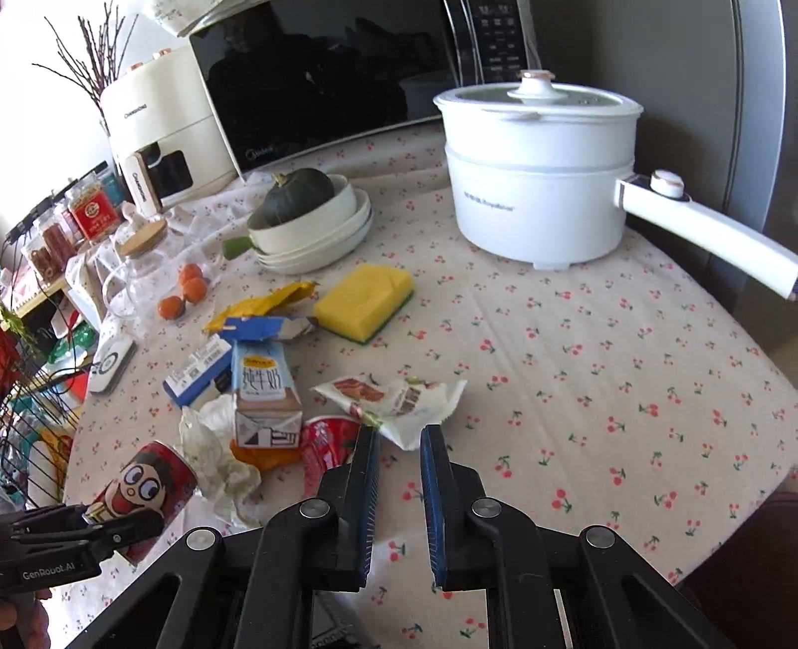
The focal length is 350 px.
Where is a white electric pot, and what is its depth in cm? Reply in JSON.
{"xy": [539, 170], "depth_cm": 26.3}
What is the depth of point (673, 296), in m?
0.286
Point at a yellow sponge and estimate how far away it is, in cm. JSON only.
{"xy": [367, 300], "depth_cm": 32.6}
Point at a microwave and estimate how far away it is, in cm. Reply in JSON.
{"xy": [324, 75], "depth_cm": 38.7}
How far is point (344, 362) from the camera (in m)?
0.312
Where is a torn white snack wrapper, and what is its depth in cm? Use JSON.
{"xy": [399, 400], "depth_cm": 24.4}
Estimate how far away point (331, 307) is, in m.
0.328
